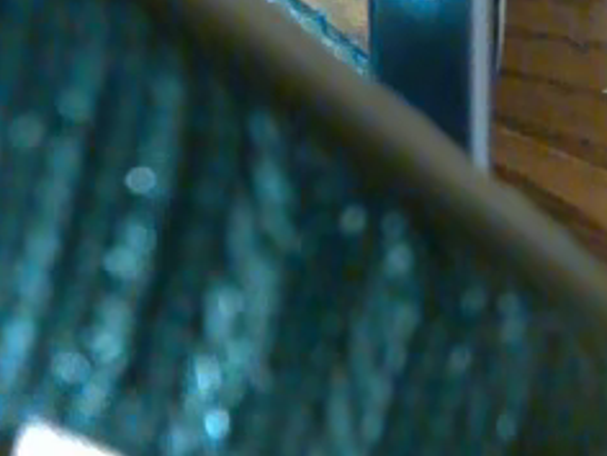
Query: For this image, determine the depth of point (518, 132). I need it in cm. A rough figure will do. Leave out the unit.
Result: 12
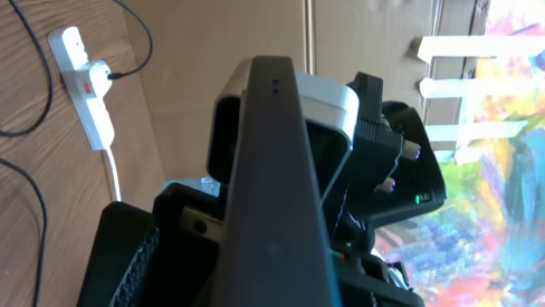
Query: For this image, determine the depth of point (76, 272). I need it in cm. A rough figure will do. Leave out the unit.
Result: 52
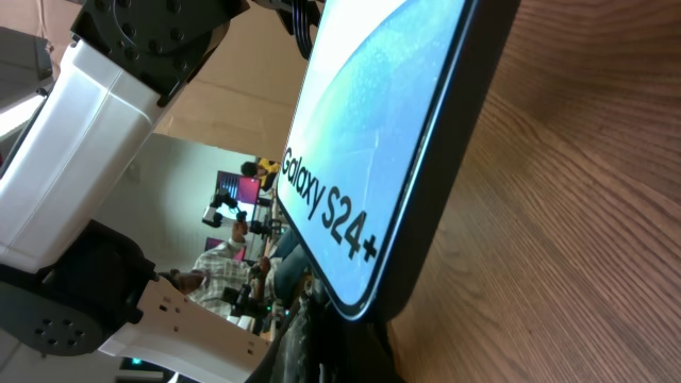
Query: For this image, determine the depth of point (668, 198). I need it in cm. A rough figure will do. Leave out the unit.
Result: 21
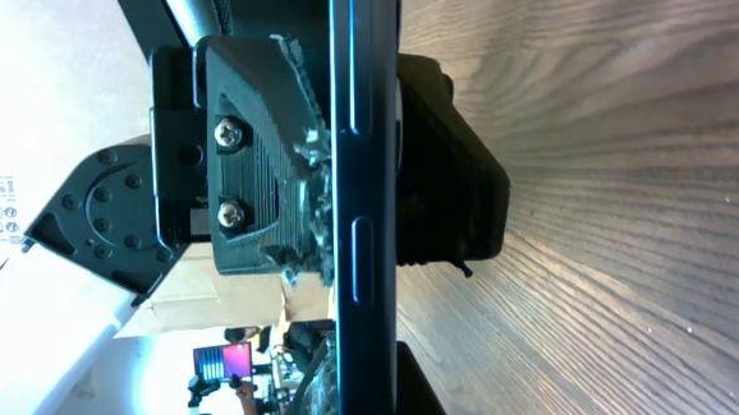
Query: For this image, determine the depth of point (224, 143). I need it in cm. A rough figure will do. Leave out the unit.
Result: 10
